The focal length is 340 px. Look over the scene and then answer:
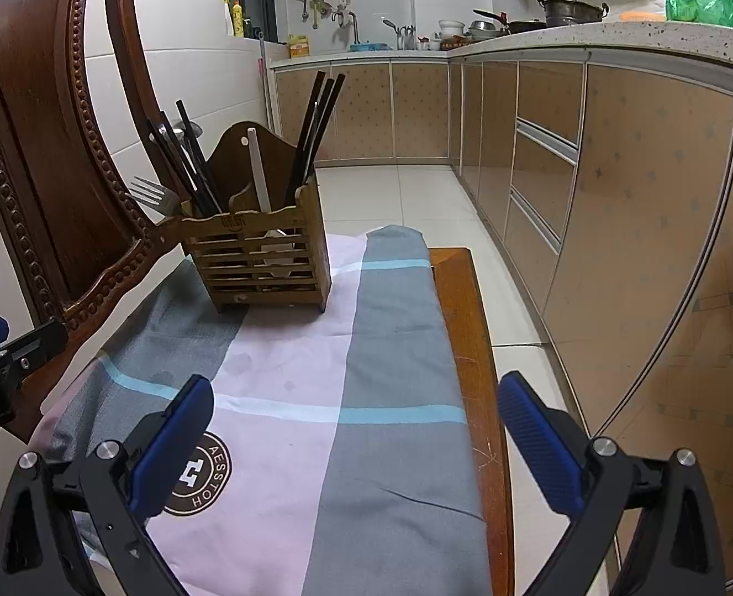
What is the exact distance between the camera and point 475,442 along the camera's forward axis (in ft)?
0.780

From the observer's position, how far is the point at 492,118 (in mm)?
1137

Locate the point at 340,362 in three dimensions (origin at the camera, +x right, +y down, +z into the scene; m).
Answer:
(-0.024, 0.059, 0.310)

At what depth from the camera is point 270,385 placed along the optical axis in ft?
0.964

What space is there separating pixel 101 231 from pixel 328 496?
356 mm

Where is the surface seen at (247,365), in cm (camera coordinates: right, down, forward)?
(-11.6, 6.7, 31.7)

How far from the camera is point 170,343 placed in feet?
1.141

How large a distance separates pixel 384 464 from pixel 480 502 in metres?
0.073

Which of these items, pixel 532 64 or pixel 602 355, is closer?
pixel 602 355

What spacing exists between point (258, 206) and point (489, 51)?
48.10 inches

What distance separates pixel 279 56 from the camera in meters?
1.926

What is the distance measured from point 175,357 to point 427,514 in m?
0.296

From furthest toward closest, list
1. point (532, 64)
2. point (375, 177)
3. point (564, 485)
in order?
point (375, 177)
point (532, 64)
point (564, 485)

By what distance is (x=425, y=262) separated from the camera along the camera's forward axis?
41.1cm

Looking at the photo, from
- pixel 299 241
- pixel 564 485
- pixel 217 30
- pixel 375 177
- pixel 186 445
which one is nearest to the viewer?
pixel 564 485

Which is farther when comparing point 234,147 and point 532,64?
point 532,64

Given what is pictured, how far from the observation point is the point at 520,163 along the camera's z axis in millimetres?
939

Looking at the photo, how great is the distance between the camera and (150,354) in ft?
1.093

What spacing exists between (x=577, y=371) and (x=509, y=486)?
1.937 ft

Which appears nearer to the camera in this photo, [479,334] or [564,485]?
[564,485]

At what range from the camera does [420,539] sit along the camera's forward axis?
0.172m

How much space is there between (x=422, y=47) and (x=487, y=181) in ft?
3.972

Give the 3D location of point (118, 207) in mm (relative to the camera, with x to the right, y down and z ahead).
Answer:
(-295, -103, 316)
